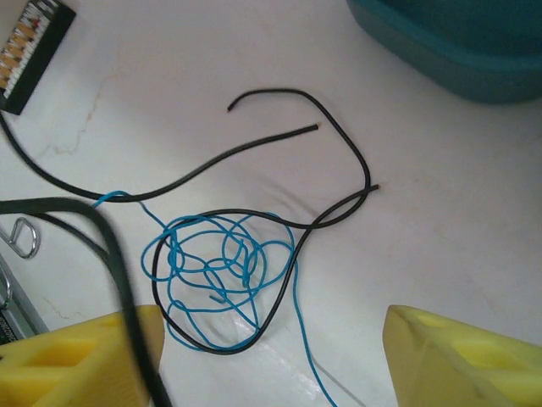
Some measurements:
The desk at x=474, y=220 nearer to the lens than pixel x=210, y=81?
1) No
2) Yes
2)
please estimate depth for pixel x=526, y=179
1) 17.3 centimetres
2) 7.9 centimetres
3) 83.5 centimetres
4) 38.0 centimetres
1)
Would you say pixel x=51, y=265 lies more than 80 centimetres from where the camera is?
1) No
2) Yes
1)
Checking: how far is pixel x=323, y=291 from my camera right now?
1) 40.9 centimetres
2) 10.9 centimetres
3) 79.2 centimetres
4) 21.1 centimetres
4)
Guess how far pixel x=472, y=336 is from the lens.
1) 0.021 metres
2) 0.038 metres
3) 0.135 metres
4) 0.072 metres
4)
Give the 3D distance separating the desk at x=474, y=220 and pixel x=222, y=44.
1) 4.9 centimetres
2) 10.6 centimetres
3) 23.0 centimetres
3)
